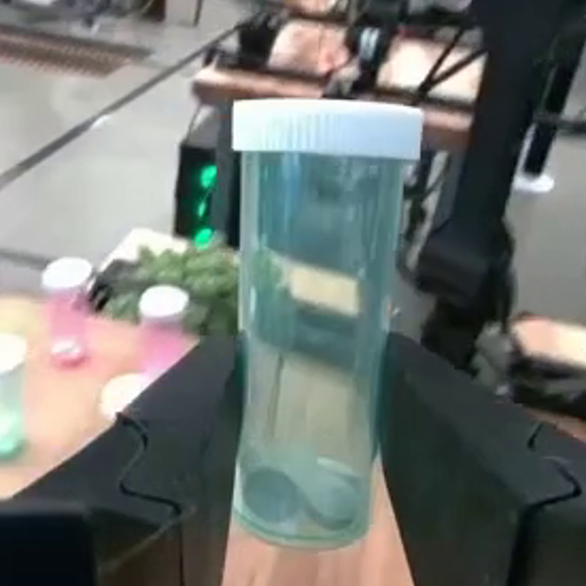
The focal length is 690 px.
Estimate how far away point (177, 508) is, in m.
0.057
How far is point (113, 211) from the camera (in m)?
2.793
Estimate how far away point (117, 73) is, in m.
4.470
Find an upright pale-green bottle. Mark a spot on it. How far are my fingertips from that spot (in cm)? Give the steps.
Where the fingertips would meet: at (318, 368), depth ≈ 11.0 cm
Upright pale-green bottle: at (315, 315), depth ≈ 9.9 cm
Forward = object depth − fingertip depth = 9.9 − 11.0 = -1.1 cm
Right of the fingertips ≈ -0.1 cm
Down from the fingertips ≈ -0.9 cm
Distance = √(forward² + right² + down²) = √((-1.1)² + (-0.1)² + (-0.9)²) = 1.4 cm
